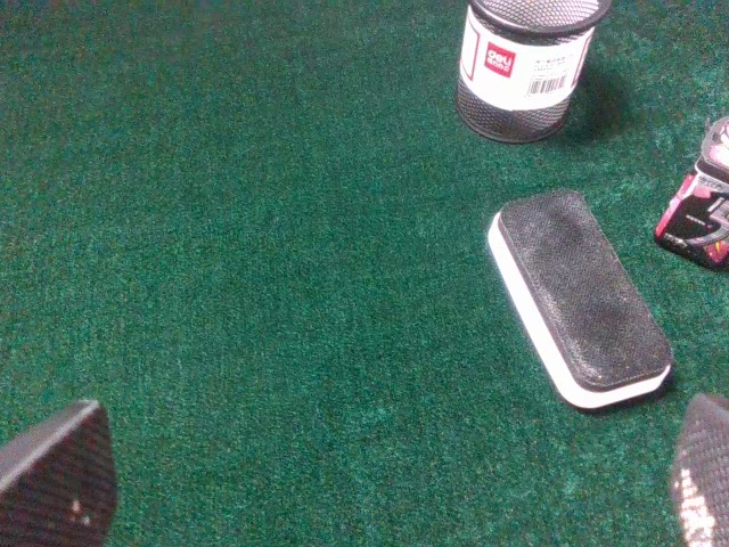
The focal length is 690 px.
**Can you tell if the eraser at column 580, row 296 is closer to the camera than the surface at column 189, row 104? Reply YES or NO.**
YES.

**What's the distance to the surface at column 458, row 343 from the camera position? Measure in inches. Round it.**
16

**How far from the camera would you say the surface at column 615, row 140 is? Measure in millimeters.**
483

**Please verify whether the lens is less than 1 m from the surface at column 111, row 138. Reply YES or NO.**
YES.

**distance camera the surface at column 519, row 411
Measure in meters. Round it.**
0.38

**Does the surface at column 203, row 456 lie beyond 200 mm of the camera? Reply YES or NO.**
YES.

